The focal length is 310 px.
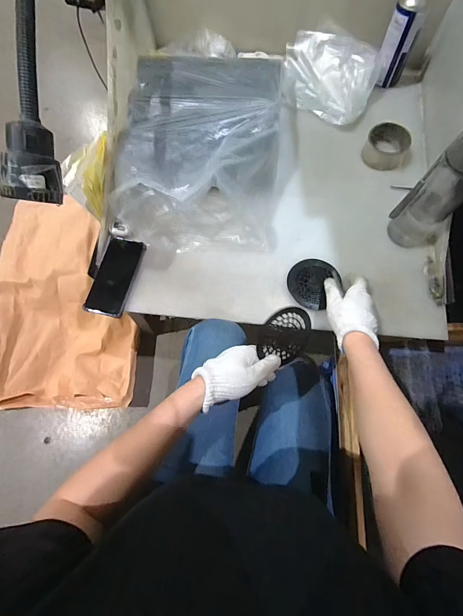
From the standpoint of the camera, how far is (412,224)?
1.864 ft

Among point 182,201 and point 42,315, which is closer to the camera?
point 182,201

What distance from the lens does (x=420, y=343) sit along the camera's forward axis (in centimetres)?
70.7

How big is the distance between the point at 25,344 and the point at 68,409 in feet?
0.75

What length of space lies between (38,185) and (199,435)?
427 millimetres

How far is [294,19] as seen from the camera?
72.2 centimetres

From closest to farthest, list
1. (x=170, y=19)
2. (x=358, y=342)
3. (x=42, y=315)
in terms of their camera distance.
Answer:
(x=358, y=342)
(x=170, y=19)
(x=42, y=315)

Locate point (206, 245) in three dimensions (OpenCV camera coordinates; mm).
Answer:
(-51, -127, 636)

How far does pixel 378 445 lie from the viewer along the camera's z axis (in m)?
0.38

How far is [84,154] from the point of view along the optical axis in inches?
22.81

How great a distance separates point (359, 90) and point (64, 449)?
3.933ft

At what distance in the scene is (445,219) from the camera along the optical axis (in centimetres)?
56.2

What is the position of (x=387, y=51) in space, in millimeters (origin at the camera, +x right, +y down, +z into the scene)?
(336, -553, 673)

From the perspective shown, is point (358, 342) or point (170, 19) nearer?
point (358, 342)

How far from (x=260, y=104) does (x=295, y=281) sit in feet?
1.17

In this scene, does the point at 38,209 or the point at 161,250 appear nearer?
the point at 161,250

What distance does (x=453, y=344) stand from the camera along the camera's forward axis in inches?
27.69

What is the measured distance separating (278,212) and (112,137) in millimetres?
352

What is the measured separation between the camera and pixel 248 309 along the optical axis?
60.1cm

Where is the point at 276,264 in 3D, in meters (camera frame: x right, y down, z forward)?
(0.090, -0.087, 0.624)

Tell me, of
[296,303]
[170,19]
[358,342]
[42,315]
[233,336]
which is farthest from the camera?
[42,315]

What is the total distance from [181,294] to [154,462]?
309 millimetres

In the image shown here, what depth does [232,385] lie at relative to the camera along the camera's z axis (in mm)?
418
